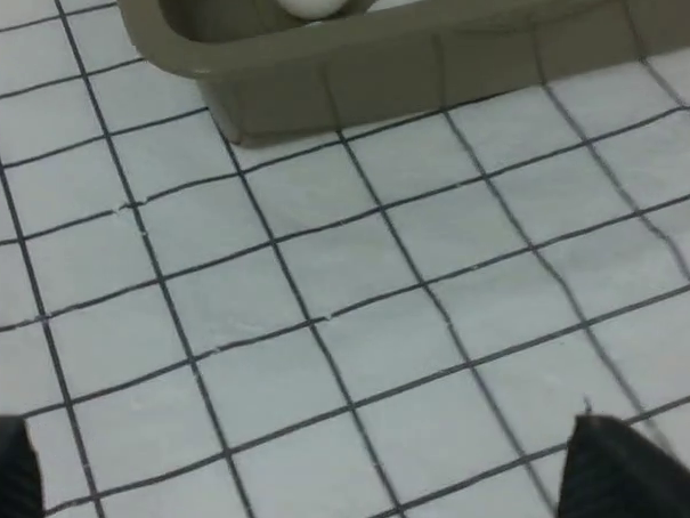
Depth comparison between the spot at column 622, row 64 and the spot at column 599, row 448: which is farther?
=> the spot at column 622, row 64
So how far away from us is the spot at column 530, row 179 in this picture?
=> 17.2 in
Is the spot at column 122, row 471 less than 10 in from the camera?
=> nope
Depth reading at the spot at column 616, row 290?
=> 16.0 in
